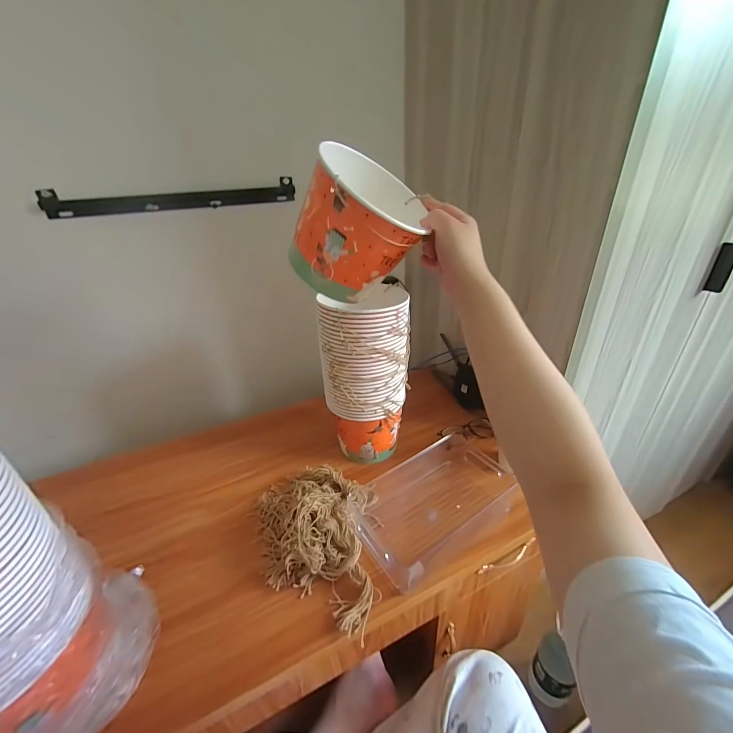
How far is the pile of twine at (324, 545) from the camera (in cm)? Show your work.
Edge pixels: (335, 468), (341, 632)
Real size ≈ 27.4 cm
Apparent size = √((341 − 335)² + (632 − 468)²) = 164 px
Focal length ≈ 330 px
Distance from the camera = focal length × real size / apparent size = 330 × 27.4 / 164 = 55.1 cm
